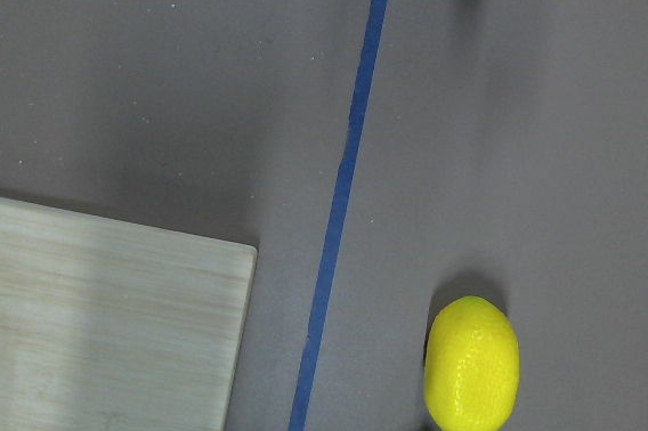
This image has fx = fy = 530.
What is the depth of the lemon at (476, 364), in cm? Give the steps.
Real span: about 5.4 cm
Edges: (424, 364), (518, 364)
Apparent span = 518 - 424 = 94 px
Depth = focal length * real span / apparent span = 530 * 5.4 / 94 = 30.4 cm
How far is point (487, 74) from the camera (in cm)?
33.5
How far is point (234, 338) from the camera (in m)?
0.32
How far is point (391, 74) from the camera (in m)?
0.33
